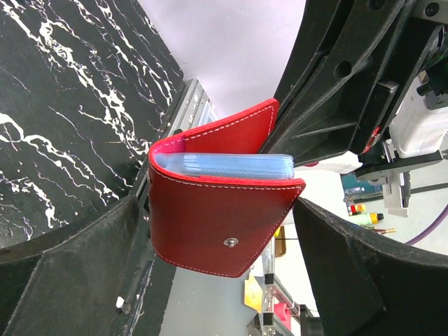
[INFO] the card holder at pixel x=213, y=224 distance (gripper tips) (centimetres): 1.6
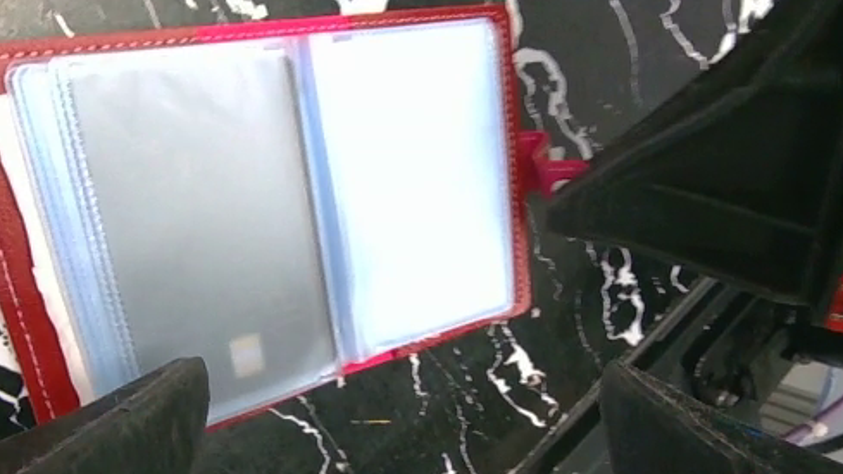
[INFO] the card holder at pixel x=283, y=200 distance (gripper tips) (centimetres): 6.8
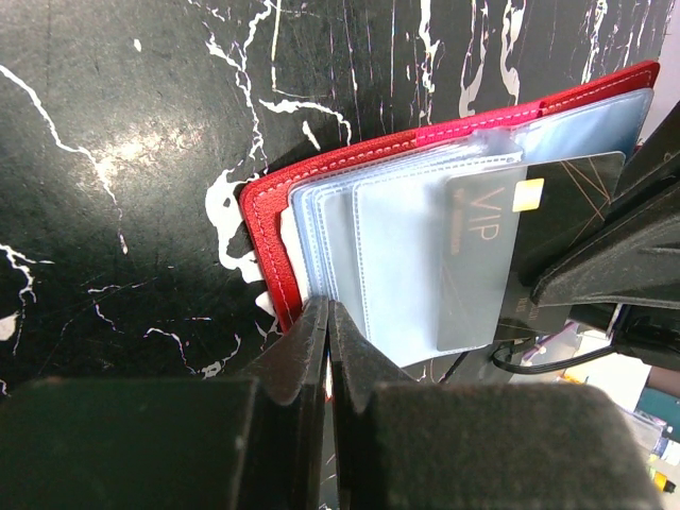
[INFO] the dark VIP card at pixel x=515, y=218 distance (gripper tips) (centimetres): 7.0
